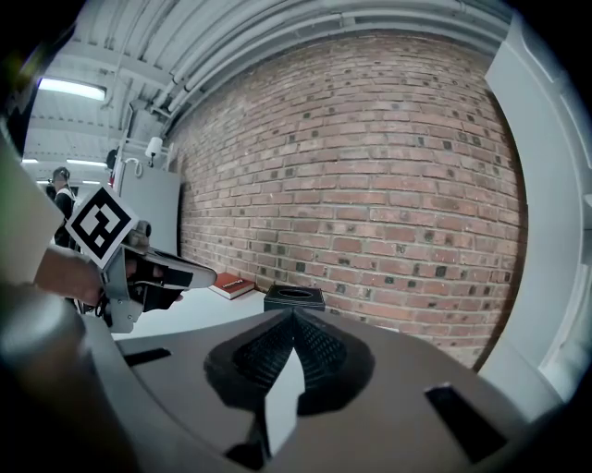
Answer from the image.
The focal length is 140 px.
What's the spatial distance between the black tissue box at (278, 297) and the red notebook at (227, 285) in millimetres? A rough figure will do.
That's roughly 327 mm.

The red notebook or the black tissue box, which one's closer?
The black tissue box, it seems.

